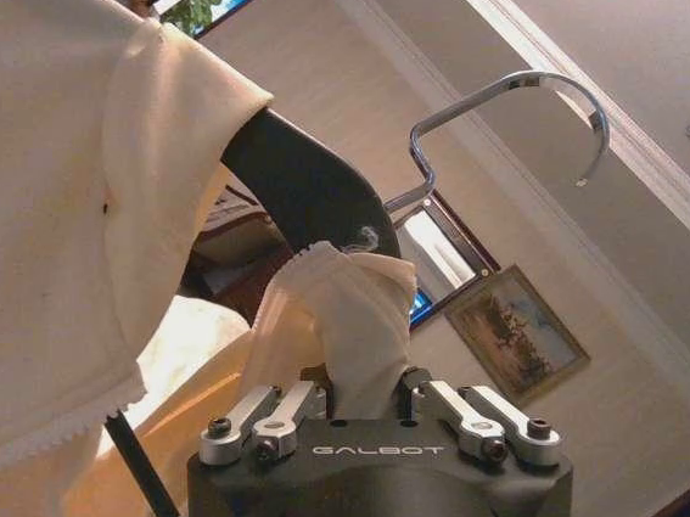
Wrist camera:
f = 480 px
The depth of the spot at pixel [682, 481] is 304 centimeters.
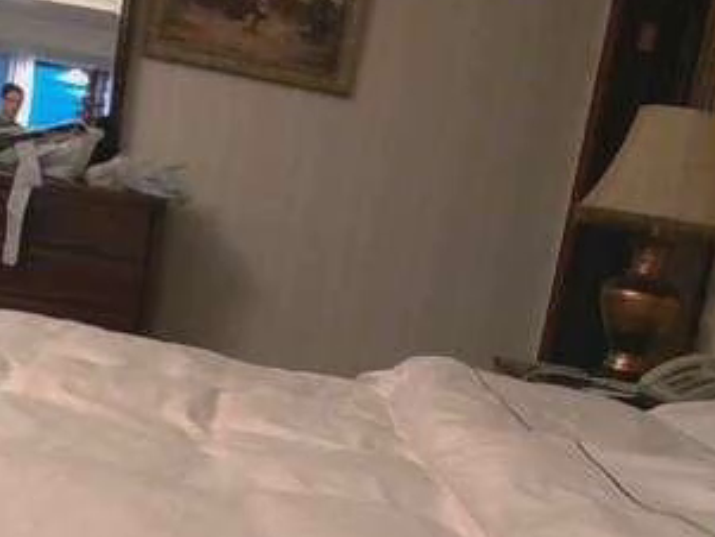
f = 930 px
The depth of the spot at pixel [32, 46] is 355 centimeters.
